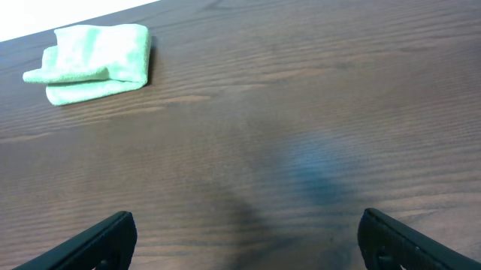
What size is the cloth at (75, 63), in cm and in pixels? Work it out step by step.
Real size ≈ 18.4 cm
Opposite edges: (24, 73), (149, 50)
Size in pixels = √((149 − 24)² + (73 − 50)²) = 127 px
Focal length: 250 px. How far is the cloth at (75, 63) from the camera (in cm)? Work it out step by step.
Distance from the camera = focal length × real size ÷ size in pixels = 250 × 18.4 ÷ 127 = 36.2 cm
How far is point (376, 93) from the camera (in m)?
0.265
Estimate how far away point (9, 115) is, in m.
0.377
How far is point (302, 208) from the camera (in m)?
0.208
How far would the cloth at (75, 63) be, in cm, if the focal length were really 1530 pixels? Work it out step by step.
Distance from the camera = focal length × real size ÷ size in pixels = 1530 × 18.4 ÷ 127 = 221.7 cm
